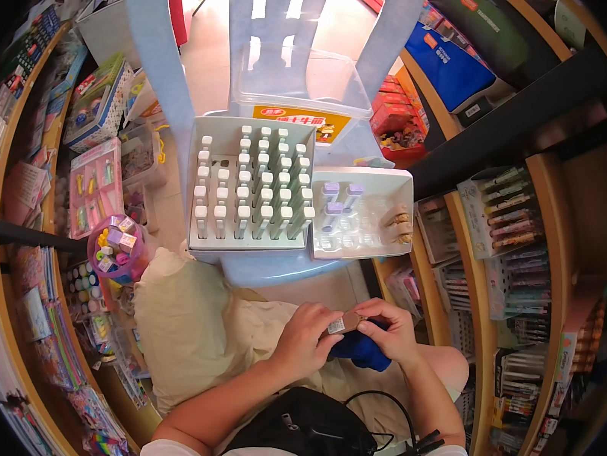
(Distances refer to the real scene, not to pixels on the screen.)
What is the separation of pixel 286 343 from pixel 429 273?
1.466 ft

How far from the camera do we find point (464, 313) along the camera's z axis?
1.705 feet

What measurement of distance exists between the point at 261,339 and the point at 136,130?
32.83 inches

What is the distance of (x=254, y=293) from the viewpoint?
71.6 centimetres

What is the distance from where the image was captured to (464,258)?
0.38 metres

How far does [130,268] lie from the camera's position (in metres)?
0.44

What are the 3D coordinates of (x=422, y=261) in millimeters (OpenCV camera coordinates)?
(310, 88, 550)

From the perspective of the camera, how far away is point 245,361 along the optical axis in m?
0.34

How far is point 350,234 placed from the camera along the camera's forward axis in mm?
371

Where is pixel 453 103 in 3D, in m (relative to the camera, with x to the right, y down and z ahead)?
(0.277, -0.233, 0.323)

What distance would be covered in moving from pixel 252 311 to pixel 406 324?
0.49 m

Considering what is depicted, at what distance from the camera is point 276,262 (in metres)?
0.34

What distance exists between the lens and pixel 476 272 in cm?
37.5

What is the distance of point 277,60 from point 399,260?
0.67m

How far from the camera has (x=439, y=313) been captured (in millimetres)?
545

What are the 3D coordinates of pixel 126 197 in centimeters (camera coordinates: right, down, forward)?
(-60.3, -10.3, 62.6)
